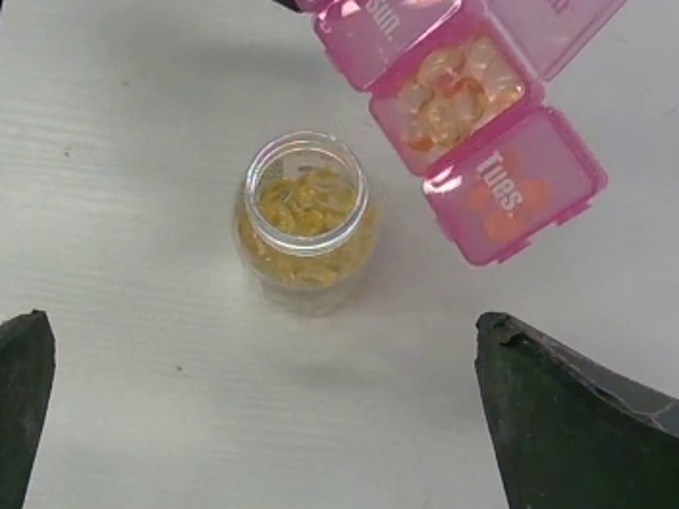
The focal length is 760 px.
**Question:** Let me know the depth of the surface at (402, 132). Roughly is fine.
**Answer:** 20 cm.

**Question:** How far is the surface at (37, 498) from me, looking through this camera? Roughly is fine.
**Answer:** 28 cm.

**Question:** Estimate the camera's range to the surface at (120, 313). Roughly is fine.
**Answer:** 30 cm.

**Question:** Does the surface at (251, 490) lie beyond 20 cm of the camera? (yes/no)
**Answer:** Yes.

